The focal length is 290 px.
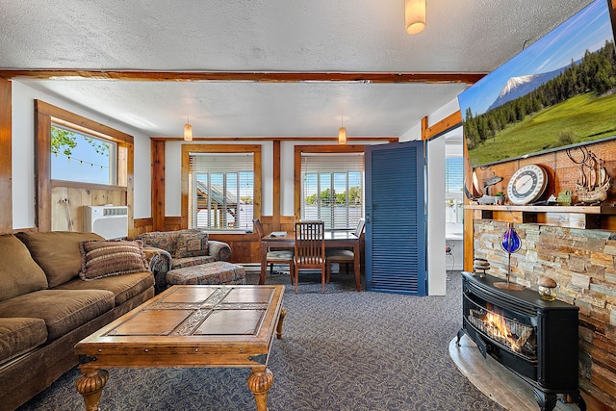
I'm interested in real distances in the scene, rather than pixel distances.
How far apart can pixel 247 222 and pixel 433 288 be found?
3.15 metres

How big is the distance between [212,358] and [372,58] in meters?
2.30

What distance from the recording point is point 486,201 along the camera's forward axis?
222 cm

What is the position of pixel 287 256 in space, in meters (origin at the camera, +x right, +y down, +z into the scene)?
(-0.30, 0.74, 4.20)

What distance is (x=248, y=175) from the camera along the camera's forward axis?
16.8 ft

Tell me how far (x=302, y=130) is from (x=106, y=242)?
2.94 m

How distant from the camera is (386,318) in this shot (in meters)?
2.96

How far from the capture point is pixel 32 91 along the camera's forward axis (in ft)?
9.34

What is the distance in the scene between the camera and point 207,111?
11.6ft

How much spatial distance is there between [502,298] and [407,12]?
1.74 m

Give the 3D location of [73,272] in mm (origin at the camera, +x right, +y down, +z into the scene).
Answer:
(-2135, 614, 2617)

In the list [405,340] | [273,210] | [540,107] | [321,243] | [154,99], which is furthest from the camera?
[273,210]

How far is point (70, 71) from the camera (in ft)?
8.08

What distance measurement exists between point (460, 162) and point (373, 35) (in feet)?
13.5

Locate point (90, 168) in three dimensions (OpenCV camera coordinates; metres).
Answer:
(-2.84, -0.48, 3.76)

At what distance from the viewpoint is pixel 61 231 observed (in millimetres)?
2955

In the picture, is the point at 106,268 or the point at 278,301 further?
the point at 106,268

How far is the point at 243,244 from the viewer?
503cm

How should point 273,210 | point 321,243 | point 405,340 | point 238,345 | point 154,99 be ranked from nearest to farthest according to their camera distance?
1. point 238,345
2. point 405,340
3. point 154,99
4. point 321,243
5. point 273,210

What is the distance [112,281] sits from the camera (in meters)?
2.58

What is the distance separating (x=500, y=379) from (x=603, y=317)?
762 millimetres

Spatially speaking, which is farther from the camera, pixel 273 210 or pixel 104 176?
pixel 273 210

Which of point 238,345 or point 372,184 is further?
point 372,184
